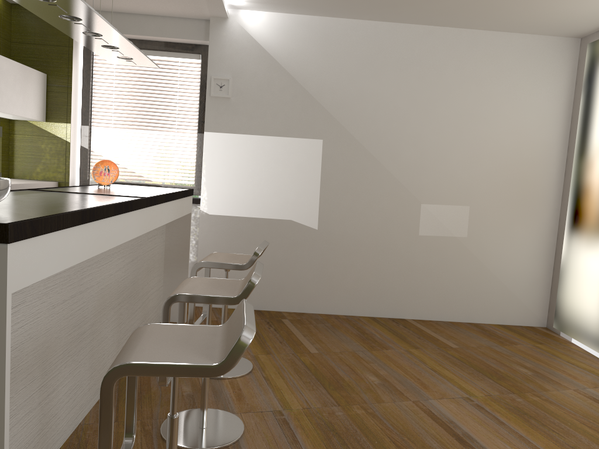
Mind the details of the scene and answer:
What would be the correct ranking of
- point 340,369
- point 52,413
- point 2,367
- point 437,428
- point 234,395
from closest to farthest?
1. point 2,367
2. point 52,413
3. point 437,428
4. point 234,395
5. point 340,369

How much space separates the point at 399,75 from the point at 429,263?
179 cm

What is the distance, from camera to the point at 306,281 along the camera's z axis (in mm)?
4943

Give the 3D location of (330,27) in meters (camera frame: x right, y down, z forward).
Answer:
(0.28, -1.80, 4.72)

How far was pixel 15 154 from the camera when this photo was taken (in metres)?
4.83

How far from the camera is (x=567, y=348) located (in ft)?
14.6

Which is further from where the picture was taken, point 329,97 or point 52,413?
point 329,97

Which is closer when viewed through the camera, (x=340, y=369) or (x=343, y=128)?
(x=340, y=369)

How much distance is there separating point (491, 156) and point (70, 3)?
386 cm

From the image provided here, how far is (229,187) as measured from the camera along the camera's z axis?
15.8 ft

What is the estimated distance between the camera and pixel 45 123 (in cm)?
481

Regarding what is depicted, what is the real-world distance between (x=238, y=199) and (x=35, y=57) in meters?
2.26

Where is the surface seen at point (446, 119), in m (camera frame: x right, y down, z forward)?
(1.37, -0.98, 4.84)

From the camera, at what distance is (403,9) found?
4.34 metres

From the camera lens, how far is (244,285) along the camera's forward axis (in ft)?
7.94

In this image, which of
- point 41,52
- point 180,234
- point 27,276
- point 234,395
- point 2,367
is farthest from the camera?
point 41,52

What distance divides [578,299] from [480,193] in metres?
1.25

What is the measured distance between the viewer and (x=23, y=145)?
15.8ft

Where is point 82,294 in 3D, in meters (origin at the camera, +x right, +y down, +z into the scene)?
(-1.05, 0.34, 2.52)

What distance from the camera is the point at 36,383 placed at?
2.08 meters

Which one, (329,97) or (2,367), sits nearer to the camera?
(2,367)

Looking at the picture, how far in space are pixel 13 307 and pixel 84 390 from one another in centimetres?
96

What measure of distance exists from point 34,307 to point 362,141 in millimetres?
3423
